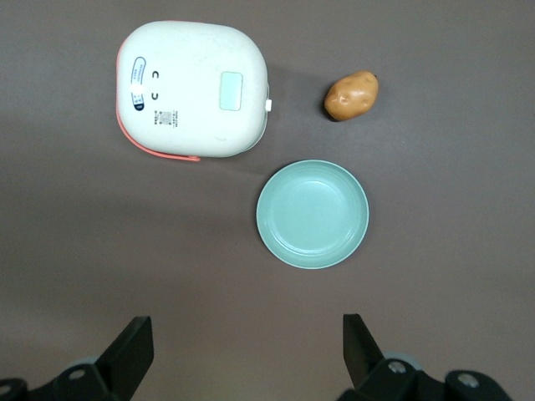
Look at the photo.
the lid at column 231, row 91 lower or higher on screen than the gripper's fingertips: Higher.
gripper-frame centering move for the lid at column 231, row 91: Left: 4 centimeters, up: 15 centimeters.
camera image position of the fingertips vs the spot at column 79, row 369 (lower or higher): Higher.
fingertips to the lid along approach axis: 26 centimeters.
